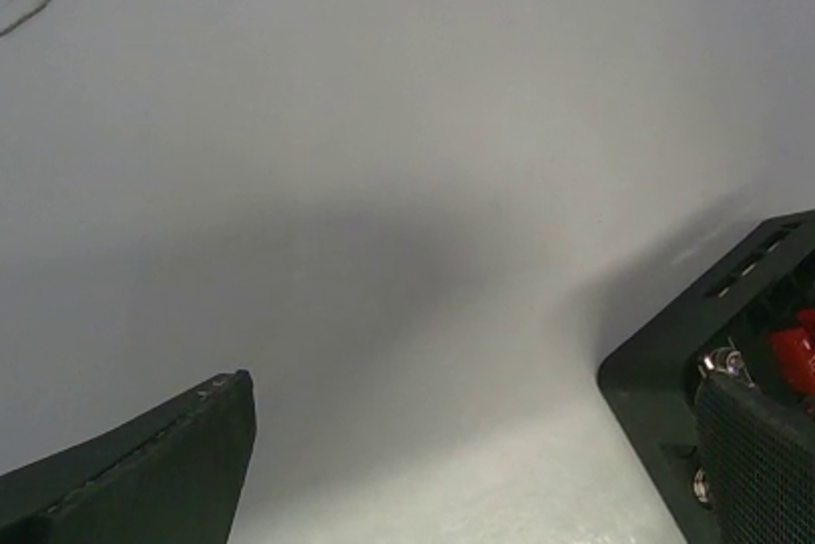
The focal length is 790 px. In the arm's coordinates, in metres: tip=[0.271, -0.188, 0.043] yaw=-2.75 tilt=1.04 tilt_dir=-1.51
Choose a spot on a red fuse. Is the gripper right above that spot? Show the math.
Red fuse: at (805, 376)
Spot straight below the gripper: (370, 377)
Gap right in the image ≈ 0.110 m
Gap up in the image ≈ -0.001 m
Image right, in the arm's axes = (cos(yaw), sin(yaw)) = (cos(-2.75), sin(-2.75)) = (-0.924, -0.382)
Image up, in the arm's axes = (-sin(yaw), cos(yaw)) = (0.382, -0.924)
Move = gap right · image right + gap up · image up = 0.110 · (-0.924, -0.382) + (-0.001) · (0.382, -0.924) = (-0.102, -0.041) m
Target = tip + move = (0.271, -0.188) + (-0.102, -0.041) = (0.169, -0.229) m
Distance to move = √((-0.102)² + (-0.041)²) = 0.110 m
Lined up (within 0.02 m)? 0.110 ≥ 0.02, so no
